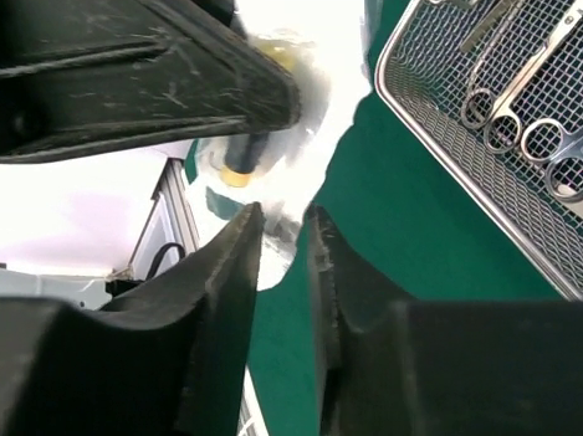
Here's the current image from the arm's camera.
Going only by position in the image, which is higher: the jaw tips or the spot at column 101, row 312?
the jaw tips
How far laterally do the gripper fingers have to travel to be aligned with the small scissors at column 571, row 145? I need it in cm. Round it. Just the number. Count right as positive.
16
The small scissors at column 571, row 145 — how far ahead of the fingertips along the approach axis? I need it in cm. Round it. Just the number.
10
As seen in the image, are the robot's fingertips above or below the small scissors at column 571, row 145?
below
